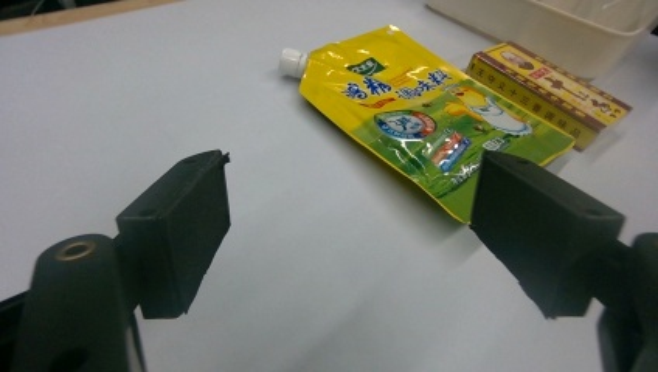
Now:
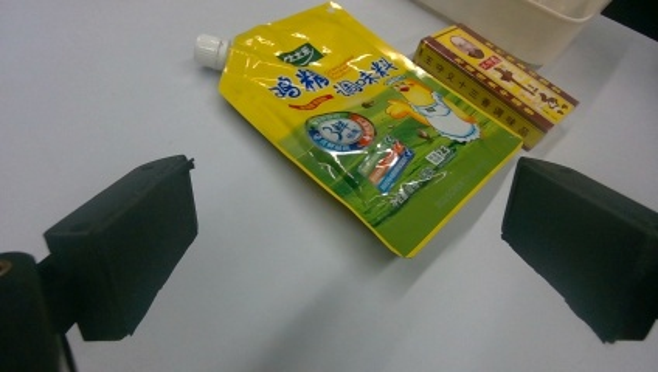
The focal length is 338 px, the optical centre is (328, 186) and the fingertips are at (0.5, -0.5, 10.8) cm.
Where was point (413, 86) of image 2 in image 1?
[467, 91]
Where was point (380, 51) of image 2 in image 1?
[436, 65]
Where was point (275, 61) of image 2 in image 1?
[345, 71]
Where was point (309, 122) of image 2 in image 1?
[377, 116]
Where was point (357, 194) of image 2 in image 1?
[421, 173]
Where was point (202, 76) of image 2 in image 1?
[284, 82]
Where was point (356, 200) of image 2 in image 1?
[420, 178]
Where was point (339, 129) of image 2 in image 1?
[403, 123]
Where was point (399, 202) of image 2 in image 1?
[459, 180]
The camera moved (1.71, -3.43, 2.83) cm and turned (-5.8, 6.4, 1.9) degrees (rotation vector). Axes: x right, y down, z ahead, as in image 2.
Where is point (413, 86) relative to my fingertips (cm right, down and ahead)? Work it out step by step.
Same point in image 1: (467, 91)
Lens distortion: small
With the camera's turn undone = (467, 91) rotated by (5.8, -6.4, -1.9) degrees = (425, 53)
Disparity in y = 53 − 86 = -33 px
Pixels from centre = 53 − 186 = -133 px
Depth = (focal length × move down − pixels from centre × move ahead) / disparity = (338 × (-3.43) − (-133) × 2.83) / (-33) = (-1159.34 − (-376.39)) / (-33) = -782.95 / (-33) = 23.7 cm
Right of the camera = (x − centre x) × depth / focal length = (413 − 328) × 23.7 / 338 = 6.0 cm
Down from the camera = (y − centre y) × depth / focal length = (86 − 186) × 23.7 / 338 = -7.0 cm
Offset = (right, down, depth) − fingertips = (6.0, -7.0, 23.7) − (0.5, -0.5, 10.8) = (5.5, -6.5, 12.9) cm
Between the fingers? no
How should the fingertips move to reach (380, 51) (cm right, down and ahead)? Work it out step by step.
Same point in image 1: (436, 65)
Lens distortion: small
With the camera's turn undone = (436, 65) rotated by (5.8, -6.4, -1.9) degrees = (395, 26)
Disparity in y = 26 − 51 = -25 px
Pixels from centre = 26 − 186 = -160 px
Depth = (focal length × move down − pixels from centre × move ahead) / disparity = (338 × (-3.43) − (-160) × 2.83) / (-25) = (-1159.34 − (-452.8)) / (-25) = -706.54 / (-25) = 28.3 cm
Right of the camera = (x − centre x) × depth / focal length = (380 − 328) × 28.3 / 338 = 4.4 cm
Down from the camera = (y − centre y) × depth / focal length = (51 − 186) × 28.3 / 338 = -11.3 cm
Offset = (right, down, depth) − fingertips = (4.4, -11.3, 28.3) − (0.5, -0.5, 10.8) = (3.9, -10.8, 17.5) cm
Between the fingers? no
